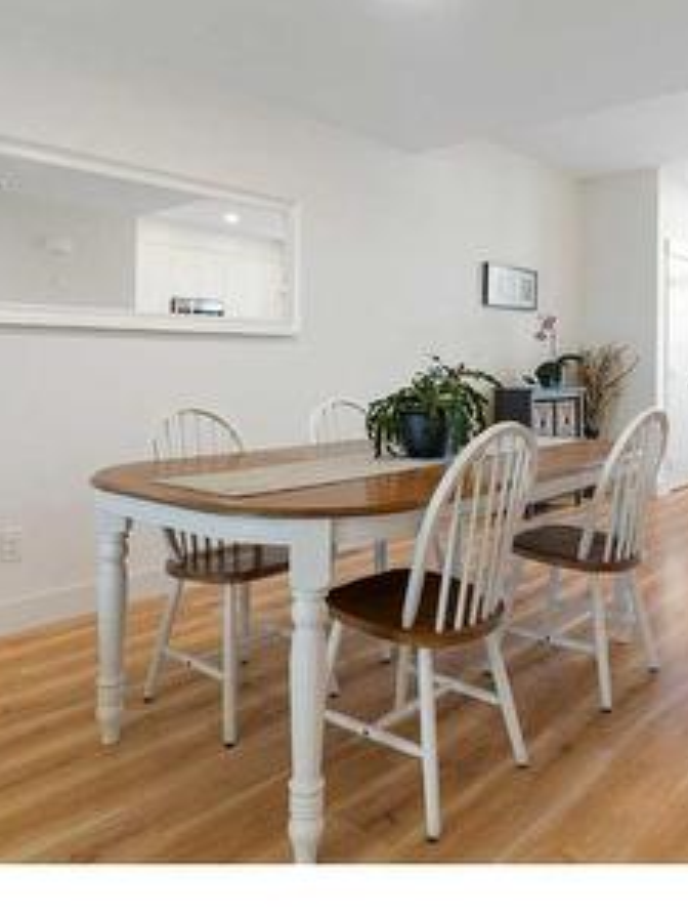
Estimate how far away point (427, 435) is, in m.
2.312
